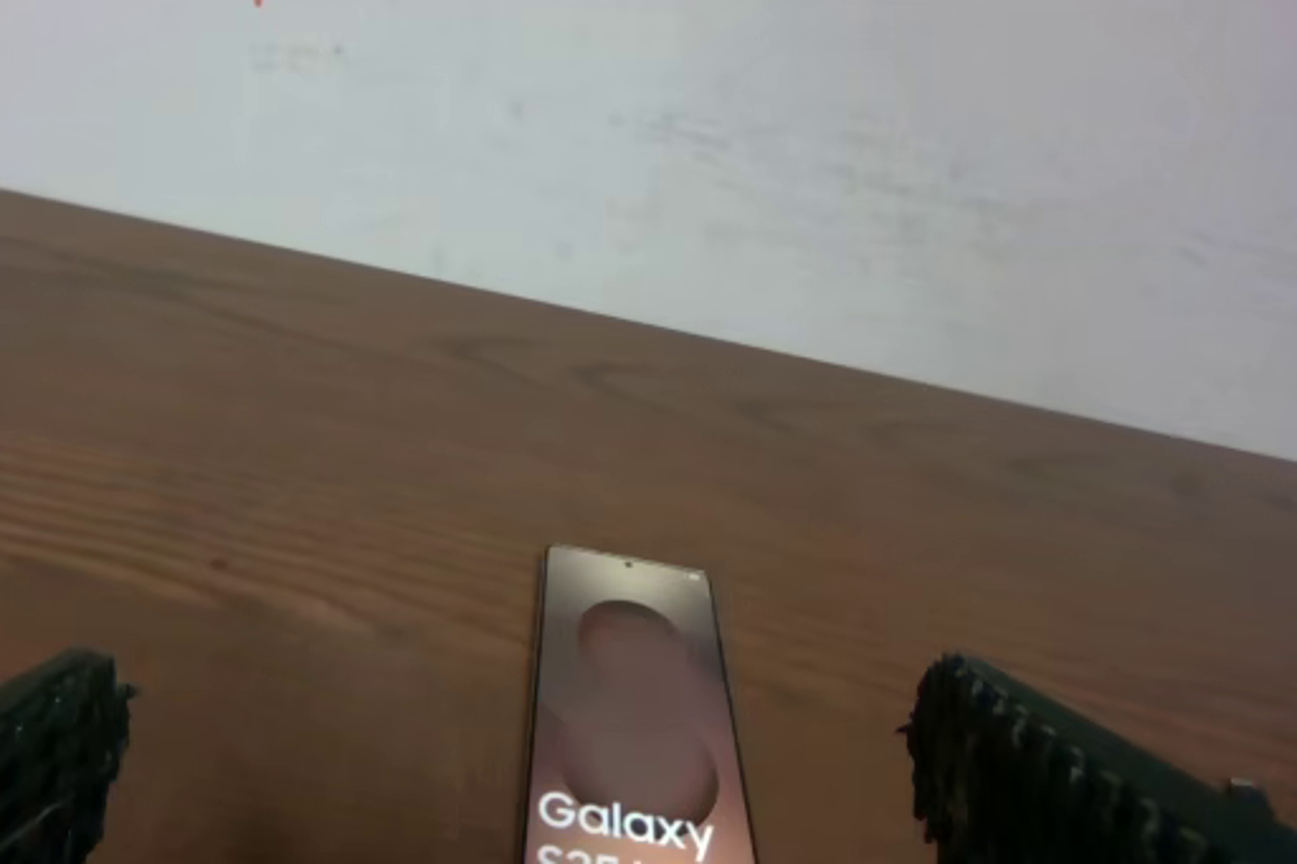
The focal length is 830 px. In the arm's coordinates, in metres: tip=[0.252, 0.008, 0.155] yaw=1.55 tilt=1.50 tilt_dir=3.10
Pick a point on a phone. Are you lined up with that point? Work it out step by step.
Phone: at (637, 786)
Where the gripper would land, going straight down: below the image
Offset right in the image ~ 0.072 m
Offset up in the image ~ 0.106 m
Image right, in the arm's axes = (cos(yaw), sin(yaw)) = (cos(1.55), sin(1.55)) = (0.021, 1.000)
Image up, in the arm's axes = (-sin(yaw), cos(yaw)) = (-1.000, 0.021)
Move = offset right * image right + offset up * image up = 0.072 * (0.021, 1.000) + 0.106 * (-1.000, 0.021) = (-0.104, 0.074) m
Goal = tip + move = (0.252, 0.008) + (-0.104, 0.074) = (0.148, 0.082) m
Distance to move = sqrt((-0.104)**2 + 0.074**2) = 0.128 m
Lined up (within 0.02 m)? 0.128 >= 0.02, so no
